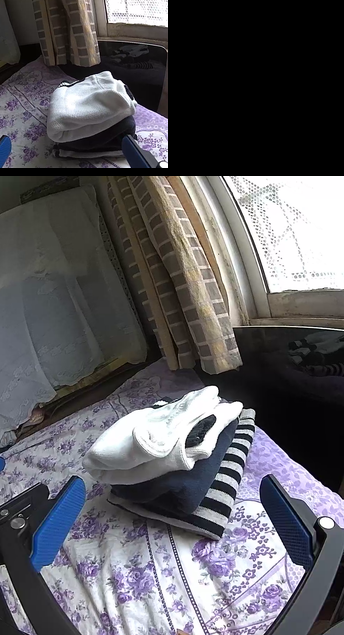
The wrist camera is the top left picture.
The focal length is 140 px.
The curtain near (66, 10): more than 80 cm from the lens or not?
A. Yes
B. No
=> B
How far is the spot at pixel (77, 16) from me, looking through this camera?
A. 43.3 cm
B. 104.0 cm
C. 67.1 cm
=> A
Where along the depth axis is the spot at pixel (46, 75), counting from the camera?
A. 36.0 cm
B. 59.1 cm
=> B
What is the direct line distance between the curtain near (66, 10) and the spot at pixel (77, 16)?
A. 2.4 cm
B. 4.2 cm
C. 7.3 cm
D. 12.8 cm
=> C
